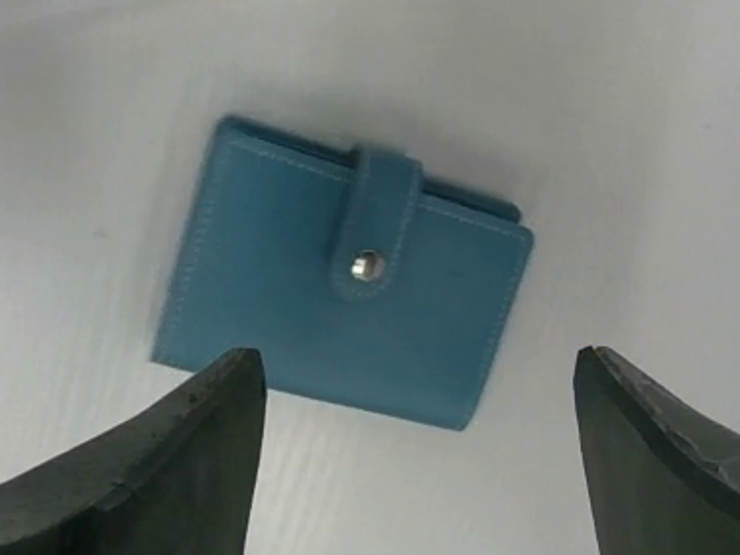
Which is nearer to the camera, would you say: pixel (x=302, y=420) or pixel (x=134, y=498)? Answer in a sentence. That would be pixel (x=134, y=498).
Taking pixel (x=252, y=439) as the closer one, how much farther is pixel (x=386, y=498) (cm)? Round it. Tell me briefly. by 16 cm
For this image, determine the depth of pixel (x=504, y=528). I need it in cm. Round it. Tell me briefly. About 31 cm.
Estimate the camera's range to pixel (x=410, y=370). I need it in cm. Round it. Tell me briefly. Depth: 27 cm.
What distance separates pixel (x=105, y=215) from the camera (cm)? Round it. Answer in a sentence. The camera is 26 cm from pixel (x=105, y=215).
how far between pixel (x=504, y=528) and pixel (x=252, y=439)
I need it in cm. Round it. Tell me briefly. Close to 20 cm.
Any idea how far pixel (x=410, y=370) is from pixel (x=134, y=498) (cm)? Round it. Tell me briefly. Around 19 cm, point to point.
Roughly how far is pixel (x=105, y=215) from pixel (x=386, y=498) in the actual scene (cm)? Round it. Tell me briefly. Looks like 14 cm.
